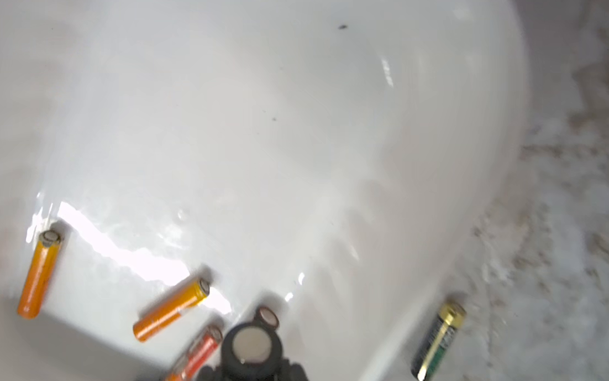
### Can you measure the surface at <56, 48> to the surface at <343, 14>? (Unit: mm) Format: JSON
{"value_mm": 115}

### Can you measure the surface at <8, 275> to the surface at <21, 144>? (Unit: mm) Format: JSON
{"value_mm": 75}

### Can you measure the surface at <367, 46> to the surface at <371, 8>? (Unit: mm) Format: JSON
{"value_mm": 14}

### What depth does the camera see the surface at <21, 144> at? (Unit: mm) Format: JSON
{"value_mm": 135}

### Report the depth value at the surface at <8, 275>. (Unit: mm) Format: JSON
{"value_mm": 169}

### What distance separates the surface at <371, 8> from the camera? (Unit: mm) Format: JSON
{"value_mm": 154}

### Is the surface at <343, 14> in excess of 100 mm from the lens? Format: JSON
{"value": true}

